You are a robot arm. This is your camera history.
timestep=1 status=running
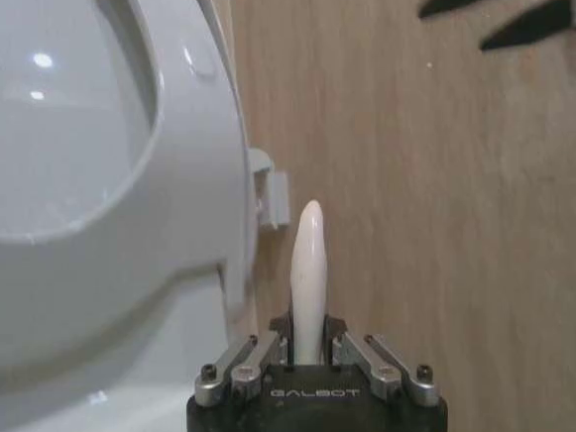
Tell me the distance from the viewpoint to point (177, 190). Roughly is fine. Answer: 275 millimetres.
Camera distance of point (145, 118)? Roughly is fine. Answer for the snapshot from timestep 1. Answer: 336 millimetres.
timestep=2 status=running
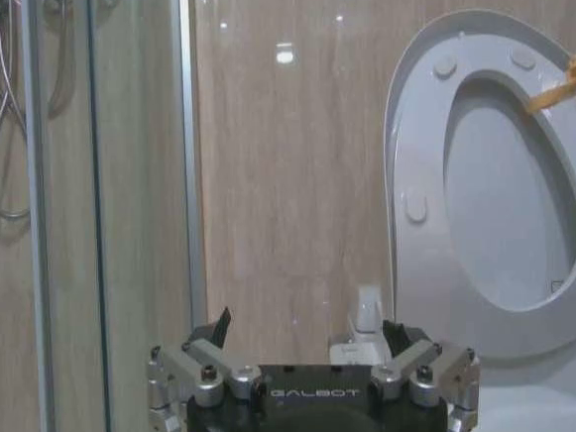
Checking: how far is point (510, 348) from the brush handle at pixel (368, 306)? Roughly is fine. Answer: 264 millimetres.
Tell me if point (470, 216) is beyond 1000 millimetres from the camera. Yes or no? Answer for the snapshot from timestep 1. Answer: No.
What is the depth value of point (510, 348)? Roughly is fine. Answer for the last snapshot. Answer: 461 millimetres.
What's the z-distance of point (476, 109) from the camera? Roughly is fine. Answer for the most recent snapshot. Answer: 573 millimetres.
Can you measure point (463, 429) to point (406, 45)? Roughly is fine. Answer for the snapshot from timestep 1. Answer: 464 millimetres.
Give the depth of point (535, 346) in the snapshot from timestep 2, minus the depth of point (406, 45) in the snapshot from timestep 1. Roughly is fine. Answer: -77 millimetres.
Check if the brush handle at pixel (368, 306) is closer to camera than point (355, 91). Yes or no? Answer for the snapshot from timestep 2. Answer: Yes.
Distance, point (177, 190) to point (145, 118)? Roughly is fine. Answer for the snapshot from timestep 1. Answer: 100 millimetres.
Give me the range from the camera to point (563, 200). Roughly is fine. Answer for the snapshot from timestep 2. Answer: 519 millimetres.
